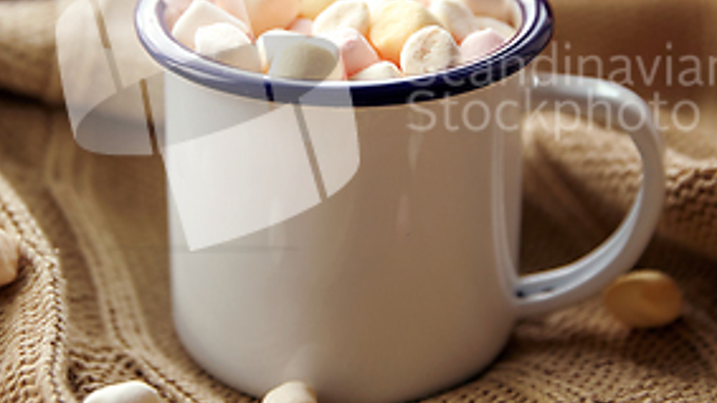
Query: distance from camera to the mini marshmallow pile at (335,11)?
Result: Around 37.7 cm.
